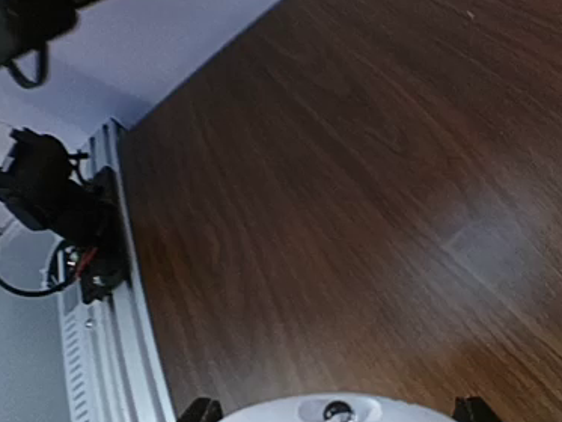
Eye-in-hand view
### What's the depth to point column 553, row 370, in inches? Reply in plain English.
Relative to the camera, point column 553, row 370 sits at a depth of 9.9 inches.

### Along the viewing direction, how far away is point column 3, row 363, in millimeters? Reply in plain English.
From the lens, point column 3, row 363 is about 574 millimeters away.

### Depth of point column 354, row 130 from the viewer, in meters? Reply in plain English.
The distance from the camera to point column 354, row 130 is 0.437 meters.

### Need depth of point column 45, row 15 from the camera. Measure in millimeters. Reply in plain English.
Point column 45, row 15 sits 184 millimeters from the camera.

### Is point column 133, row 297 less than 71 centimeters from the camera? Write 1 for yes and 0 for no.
1

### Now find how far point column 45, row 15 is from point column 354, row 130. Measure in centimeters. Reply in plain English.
Measured point to point, point column 354, row 130 and point column 45, row 15 are 30.0 centimeters apart.

